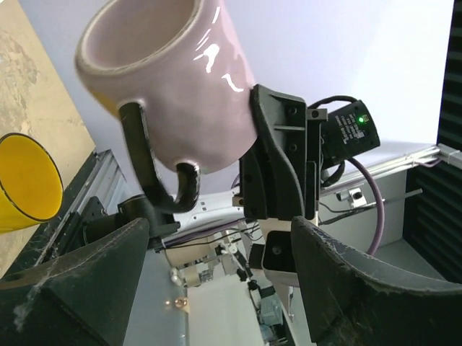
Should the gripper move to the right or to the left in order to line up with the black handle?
left
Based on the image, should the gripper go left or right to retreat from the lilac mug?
right
